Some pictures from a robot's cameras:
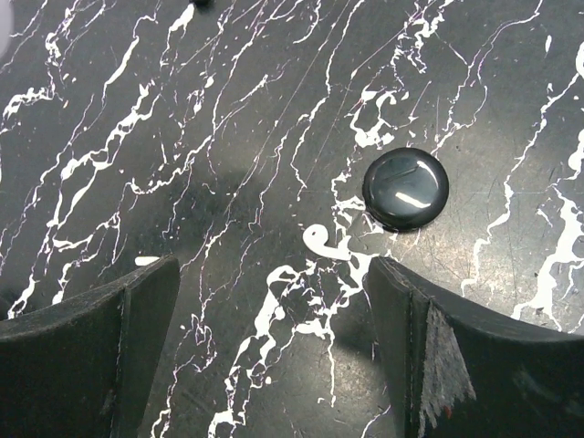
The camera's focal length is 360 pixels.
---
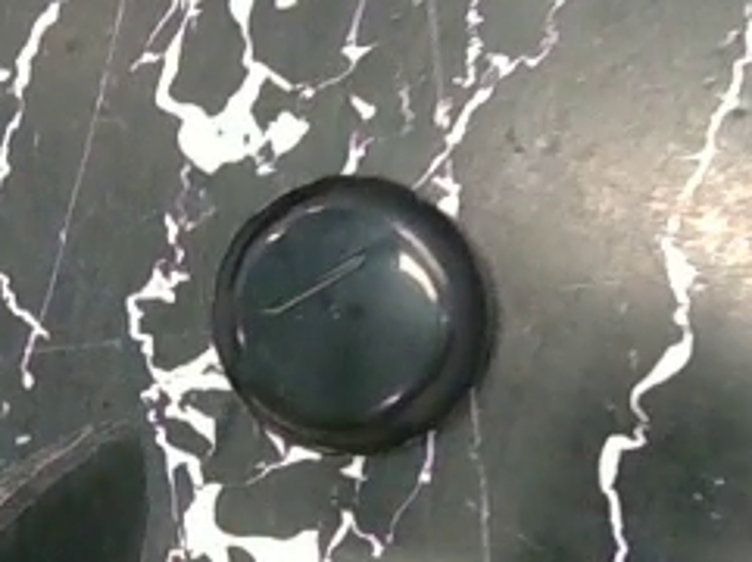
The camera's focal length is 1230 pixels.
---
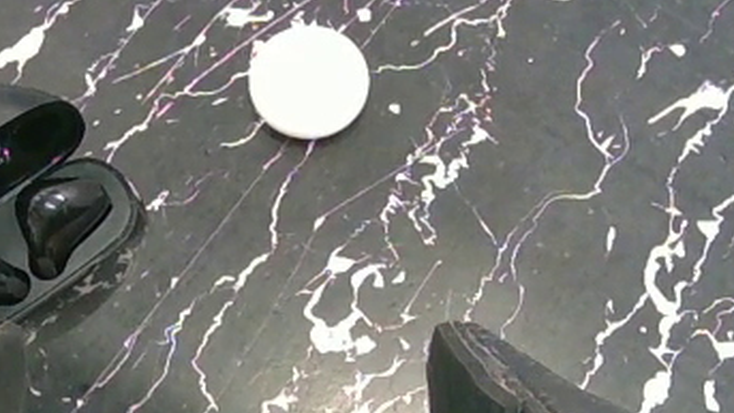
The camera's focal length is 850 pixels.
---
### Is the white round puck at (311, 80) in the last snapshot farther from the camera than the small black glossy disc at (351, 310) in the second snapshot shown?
Yes.

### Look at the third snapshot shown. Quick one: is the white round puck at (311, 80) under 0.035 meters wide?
No.

